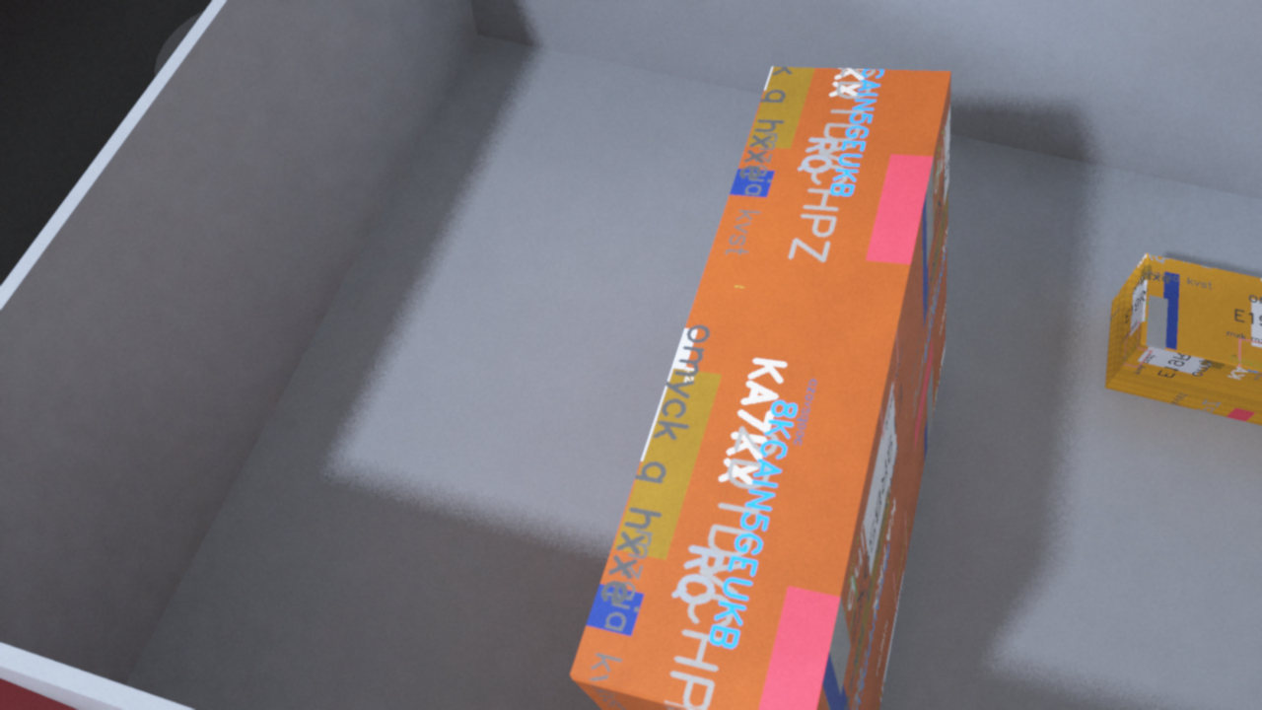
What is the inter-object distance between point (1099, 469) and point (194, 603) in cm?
39.0

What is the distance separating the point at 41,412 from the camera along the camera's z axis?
321 mm

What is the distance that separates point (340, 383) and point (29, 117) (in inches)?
10.97

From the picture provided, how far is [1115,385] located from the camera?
0.457 meters

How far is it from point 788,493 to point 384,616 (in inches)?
8.77

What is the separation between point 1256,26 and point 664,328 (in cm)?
28.8

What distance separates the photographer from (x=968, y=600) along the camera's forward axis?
1.361 ft

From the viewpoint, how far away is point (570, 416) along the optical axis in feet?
1.510

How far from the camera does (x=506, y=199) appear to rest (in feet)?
1.718

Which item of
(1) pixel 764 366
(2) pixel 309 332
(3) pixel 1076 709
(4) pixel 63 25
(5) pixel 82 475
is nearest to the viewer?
(1) pixel 764 366

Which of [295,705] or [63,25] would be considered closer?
[295,705]

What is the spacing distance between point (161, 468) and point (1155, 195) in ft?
1.581

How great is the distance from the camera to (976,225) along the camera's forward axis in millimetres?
510

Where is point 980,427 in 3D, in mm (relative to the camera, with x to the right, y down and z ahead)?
(156, 32, 454)

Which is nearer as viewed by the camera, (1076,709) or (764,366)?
(764,366)

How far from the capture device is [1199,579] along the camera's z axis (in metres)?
0.417

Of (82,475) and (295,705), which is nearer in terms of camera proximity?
(82,475)

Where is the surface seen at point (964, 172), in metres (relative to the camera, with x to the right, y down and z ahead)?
(0.173, -0.095, 0.527)

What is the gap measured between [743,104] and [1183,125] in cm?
21.7

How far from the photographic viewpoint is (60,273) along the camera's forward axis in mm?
314

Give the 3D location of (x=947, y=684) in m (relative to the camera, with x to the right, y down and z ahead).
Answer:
(0.124, 0.129, 0.398)

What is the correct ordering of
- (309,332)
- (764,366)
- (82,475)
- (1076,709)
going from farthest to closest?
(309,332)
(1076,709)
(82,475)
(764,366)

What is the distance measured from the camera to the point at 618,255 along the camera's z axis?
1.655ft
